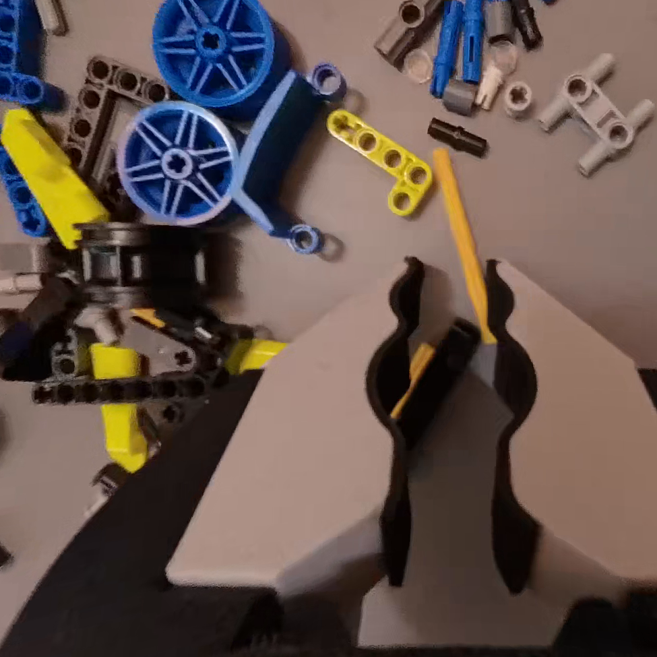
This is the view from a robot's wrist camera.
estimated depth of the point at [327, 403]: 3.6 inches
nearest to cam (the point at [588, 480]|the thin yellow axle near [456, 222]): The point at [588, 480]
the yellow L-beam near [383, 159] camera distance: 5.7 inches
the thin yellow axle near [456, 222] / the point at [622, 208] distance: 1.8 inches
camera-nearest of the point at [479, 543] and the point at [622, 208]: The point at [622, 208]
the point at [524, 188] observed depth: 5.6 inches
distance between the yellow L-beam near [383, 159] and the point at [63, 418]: 4.9 inches
